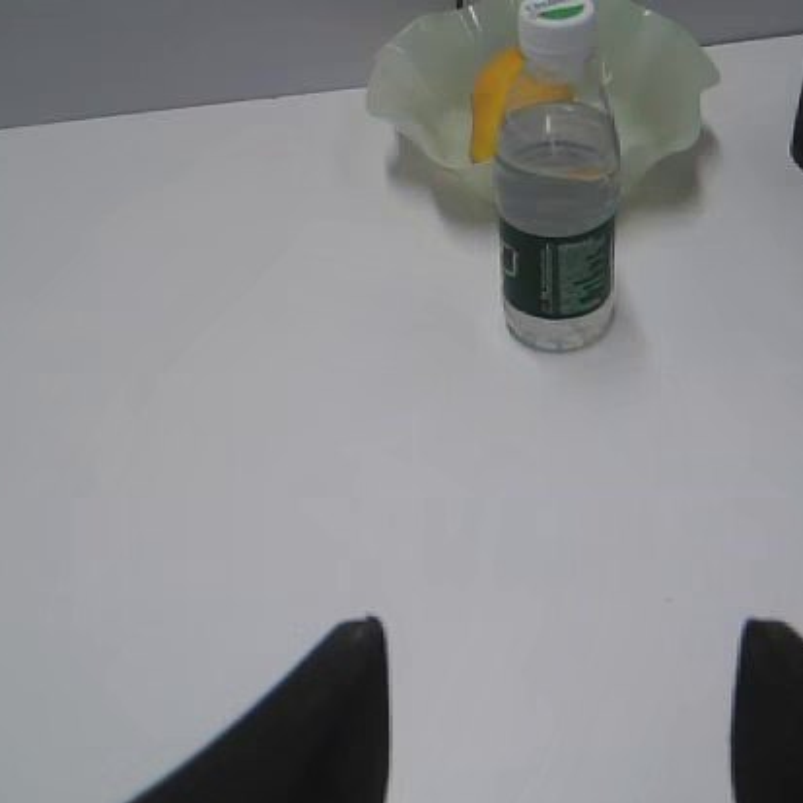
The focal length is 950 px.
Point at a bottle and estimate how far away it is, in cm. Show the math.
Pixel: (557, 160)
Opposite edges: (494, 175), (617, 175)
Span in the image = 617 - 494 = 123 px
Physical span ≈ 5.6 cm
Distance = focal length * physical span / span in the image = 950 * 5.6 / 123 = 43.3 cm
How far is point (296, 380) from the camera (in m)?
0.491
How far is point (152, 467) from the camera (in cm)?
45.5
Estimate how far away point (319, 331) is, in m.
0.516
